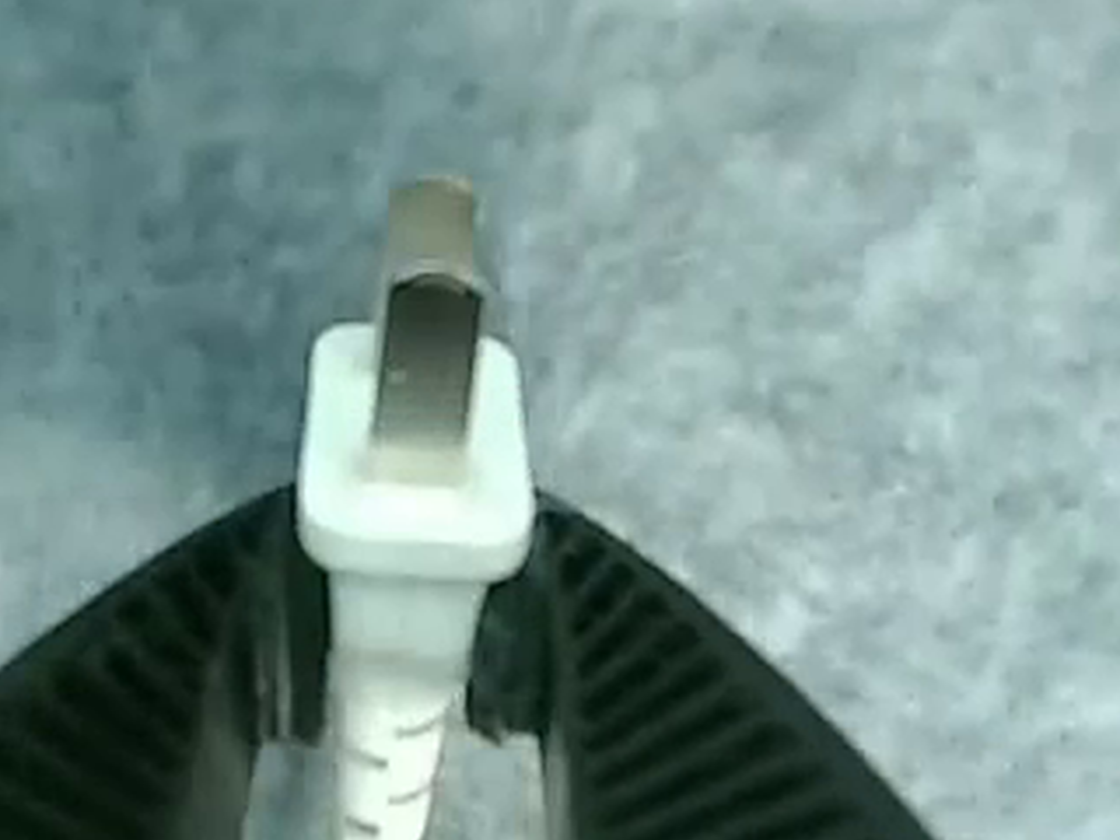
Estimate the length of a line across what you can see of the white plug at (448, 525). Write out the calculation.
Physical size ≈ 1.5 cm
Edge pixels: (299, 525), (533, 525)
Size in the image = 533 − 299 = 234 px
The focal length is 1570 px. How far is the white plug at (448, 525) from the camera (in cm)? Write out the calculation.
Distance = focal length × physical size / size in the image = 1570 × 1.5 / 234 = 10.1 cm
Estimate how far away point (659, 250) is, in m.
0.12
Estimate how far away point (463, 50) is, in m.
0.11
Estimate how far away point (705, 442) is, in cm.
12.4
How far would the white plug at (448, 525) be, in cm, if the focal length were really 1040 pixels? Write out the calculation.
Distance = focal length × physical size / size in the image = 1040 × 1.5 / 234 = 6.7 cm
